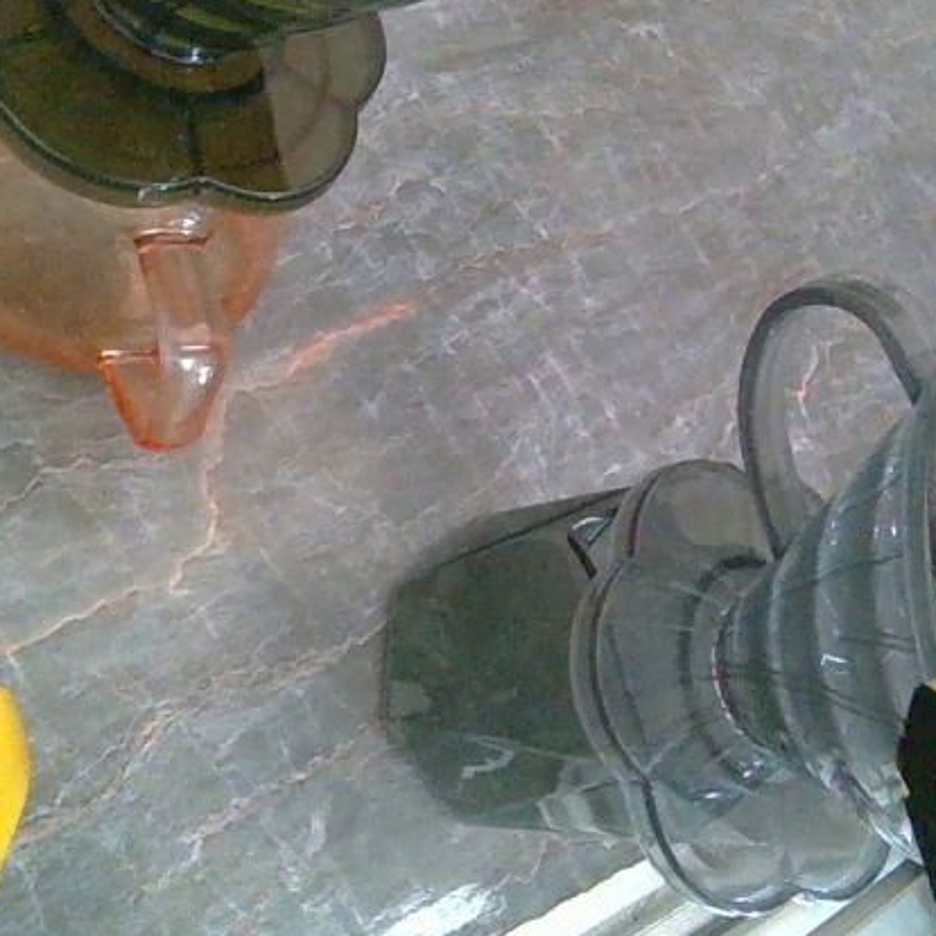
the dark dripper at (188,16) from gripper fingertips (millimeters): 121
